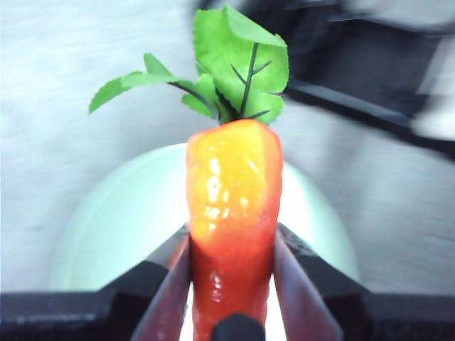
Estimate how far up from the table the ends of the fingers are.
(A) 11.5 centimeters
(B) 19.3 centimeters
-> (A)
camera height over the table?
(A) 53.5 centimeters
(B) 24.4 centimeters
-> (B)
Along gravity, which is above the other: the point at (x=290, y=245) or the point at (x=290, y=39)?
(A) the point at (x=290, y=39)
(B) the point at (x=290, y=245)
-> (B)
